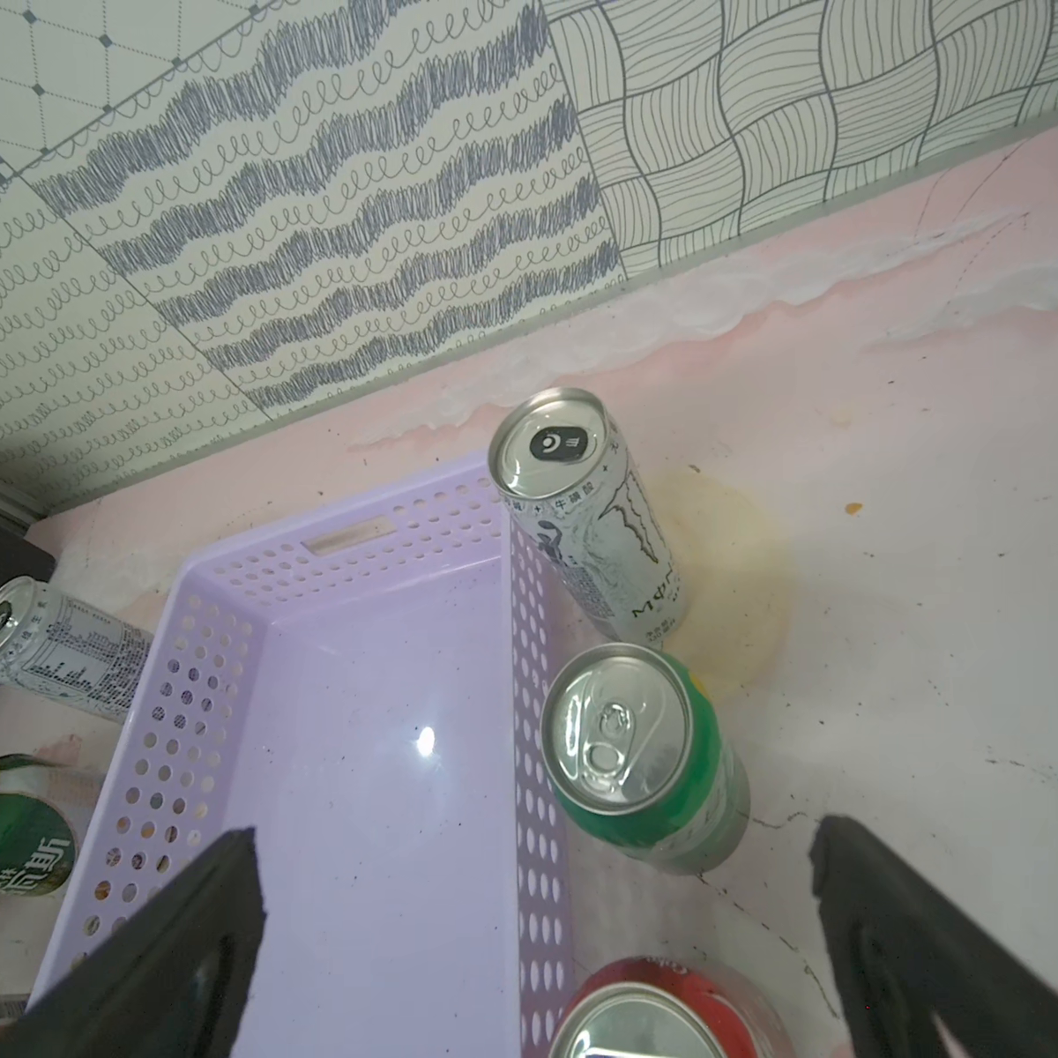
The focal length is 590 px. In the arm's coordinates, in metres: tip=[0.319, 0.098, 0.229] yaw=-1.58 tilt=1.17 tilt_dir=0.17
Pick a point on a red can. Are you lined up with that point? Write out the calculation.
Red can: at (660, 1008)
Spot straight below the gripper: (732, 961)
Error right in the image ≈ -0.007 m
Error up in the image ≈ -0.016 m
Image right, in the arm's axes = (cos(yaw), sin(yaw)) = (cos(-1.58), sin(-1.58)) = (-0.009, -1.000)
Image up, in the arm's axes = (-sin(yaw), cos(yaw)) = (1.000, -0.009)
Move = error right × image right + error up × image up = -0.007 × (-0.009, -1.000) + (-0.016) × (1.000, -0.009) = (-0.016, 0.007) m
Goal = tip + move = (0.319, 0.098) + (-0.016, 0.007) = (0.303, 0.105) m
Length of the move = √((-0.016)² + 0.007²) = 0.017 m
Lined up (within 0.02 m)? 0.017 < 0.02, so yes
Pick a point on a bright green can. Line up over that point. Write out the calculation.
Bright green can: at (643, 765)
Spot straight below the gripper: (732, 961)
Error right in the image ≈ -0.004 m
Error up in the image ≈ 0.043 m
Image right, in the arm's axes = (cos(yaw), sin(yaw)) = (cos(-1.58), sin(-1.58)) = (-0.009, -1.000)
Image up, in the arm's axes = (-sin(yaw), cos(yaw)) = (1.000, -0.009)
Move = error right × image right + error up × image up = -0.004 × (-0.009, -1.000) + 0.043 × (1.000, -0.009) = (0.043, 0.004) m
Goal = tip + move = (0.319, 0.098) + (0.043, 0.004) = (0.362, 0.102) m
Length of the move = √(0.043² + 0.004²) = 0.043 m
Lined up to begin with (within 0.02 m)? 0.043 ≥ 0.02, so no
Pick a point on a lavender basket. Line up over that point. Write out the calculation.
Lavender basket: at (355, 659)
Spot straight below the gripper: (732, 961)
Error right in the image ≈ -0.224 m
Error up in the image ≈ 0.167 m
Image right, in the arm's axes = (cos(yaw), sin(yaw)) = (cos(-1.58), sin(-1.58)) = (-0.009, -1.000)
Image up, in the arm's axes = (-sin(yaw), cos(yaw)) = (1.000, -0.009)
Move = error right × image right + error up × image up = -0.224 × (-0.009, -1.000) + 0.167 × (1.000, -0.009) = (0.169, 0.222) m
Goal = tip + move = (0.319, 0.098) + (0.169, 0.222) = (0.488, 0.320) m
Length of the move = √(0.169² + 0.222²) = 0.279 m
Lined up to begin with (within 0.02 m)? 0.279 ≥ 0.02, so no
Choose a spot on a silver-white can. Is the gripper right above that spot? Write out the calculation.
Silver-white can: at (561, 465)
Spot straight below the gripper: (732, 961)
Error right in the image ≈ -0.017 m
Error up in the image ≈ 0.143 m
Image right, in the arm's axes = (cos(yaw), sin(yaw)) = (cos(-1.58), sin(-1.58)) = (-0.009, -1.000)
Image up, in the arm's axes = (-sin(yaw), cos(yaw)) = (1.000, -0.009)
Move = error right × image right + error up × image up = -0.017 × (-0.009, -1.000) + 0.143 × (1.000, -0.009) = (0.143, 0.016) m
Goal = tip + move = (0.319, 0.098) + (0.143, 0.016) = (0.462, 0.114) m
Length of the move = √(0.143² + 0.016²) = 0.144 m
Lined up (within 0.02 m)? 0.144 ≥ 0.02, so no
